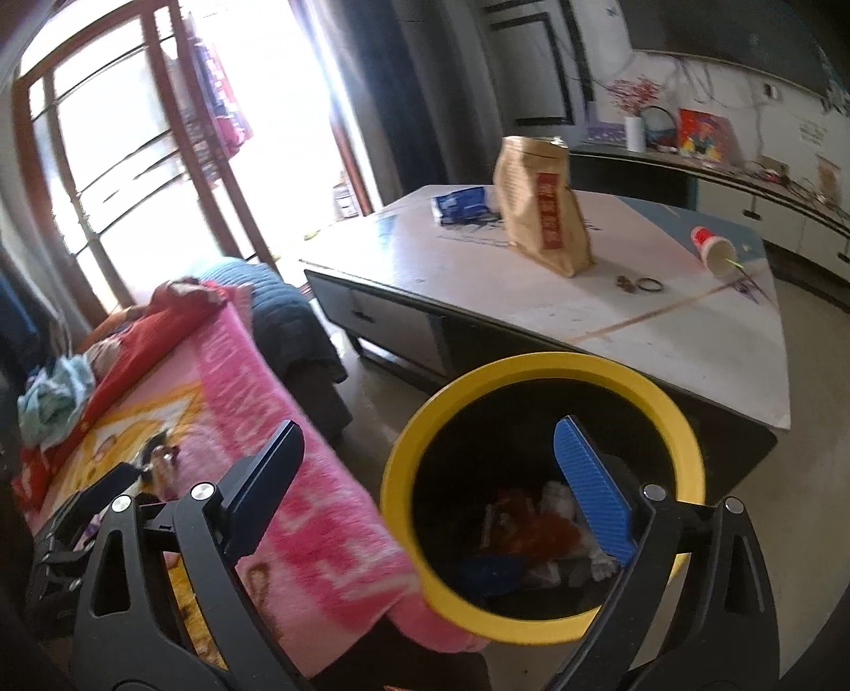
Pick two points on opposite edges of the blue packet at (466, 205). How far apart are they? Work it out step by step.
Physical span ≈ 15.1 cm
Endpoints: (433, 213), (485, 201)
Span in pixels = √((485 − 433)² + (213 − 201)²) = 53 px
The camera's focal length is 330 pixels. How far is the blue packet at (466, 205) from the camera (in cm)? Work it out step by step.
Distance from the camera = focal length × physical span ÷ span in pixels = 330 × 15.1 ÷ 53 = 94.0 cm
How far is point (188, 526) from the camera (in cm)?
5.1
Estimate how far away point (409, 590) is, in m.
0.159
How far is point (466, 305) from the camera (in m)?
0.573
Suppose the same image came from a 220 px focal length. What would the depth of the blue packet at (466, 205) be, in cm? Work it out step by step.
Distance from the camera = focal length × physical span ÷ span in pixels = 220 × 15.1 ÷ 53 = 62.7 cm
